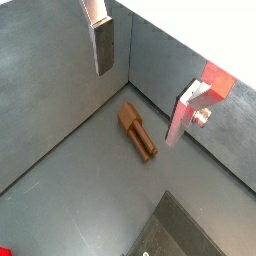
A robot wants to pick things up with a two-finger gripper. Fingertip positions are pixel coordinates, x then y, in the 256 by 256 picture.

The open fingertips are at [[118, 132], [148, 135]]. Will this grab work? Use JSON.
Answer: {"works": true}

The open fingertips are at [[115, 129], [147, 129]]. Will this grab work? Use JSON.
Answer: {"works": true}

